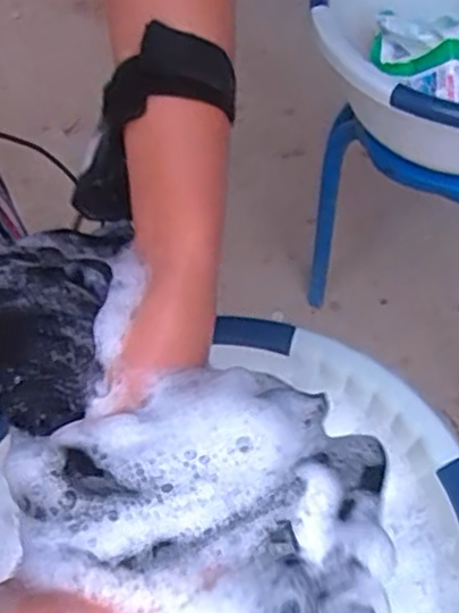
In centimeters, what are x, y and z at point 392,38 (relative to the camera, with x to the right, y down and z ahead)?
(18.2, -29.3, 80.8)

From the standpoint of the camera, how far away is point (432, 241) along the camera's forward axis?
4.094 ft

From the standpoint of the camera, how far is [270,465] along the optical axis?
0.31 m

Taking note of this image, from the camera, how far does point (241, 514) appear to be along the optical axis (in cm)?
30.5

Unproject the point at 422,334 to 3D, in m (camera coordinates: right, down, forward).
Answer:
(0.317, 0.047, 1.163)

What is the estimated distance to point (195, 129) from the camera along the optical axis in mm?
359

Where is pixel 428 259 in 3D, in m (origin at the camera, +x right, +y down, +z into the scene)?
(0.346, -0.079, 1.231)

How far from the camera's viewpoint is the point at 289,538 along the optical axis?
31.4 cm

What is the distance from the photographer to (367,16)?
2.696 feet

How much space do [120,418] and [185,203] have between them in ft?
0.35

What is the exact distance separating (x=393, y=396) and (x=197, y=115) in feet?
0.73

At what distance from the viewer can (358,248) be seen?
126.8cm

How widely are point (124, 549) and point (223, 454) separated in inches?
2.18

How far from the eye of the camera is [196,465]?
298 millimetres

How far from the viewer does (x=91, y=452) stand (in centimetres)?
30.7

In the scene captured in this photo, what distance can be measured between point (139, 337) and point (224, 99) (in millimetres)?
126
